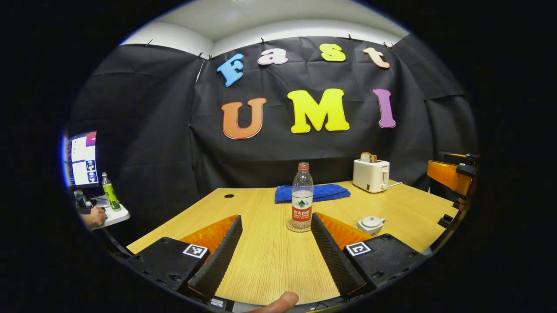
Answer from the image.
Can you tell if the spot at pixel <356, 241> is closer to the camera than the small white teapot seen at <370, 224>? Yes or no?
yes

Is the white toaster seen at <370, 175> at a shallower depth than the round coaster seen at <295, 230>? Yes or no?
no

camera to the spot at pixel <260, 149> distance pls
78.4cm

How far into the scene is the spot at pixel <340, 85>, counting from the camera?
68.8cm

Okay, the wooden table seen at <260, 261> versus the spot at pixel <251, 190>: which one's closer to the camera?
the wooden table seen at <260, 261>

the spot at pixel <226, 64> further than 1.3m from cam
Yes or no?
no

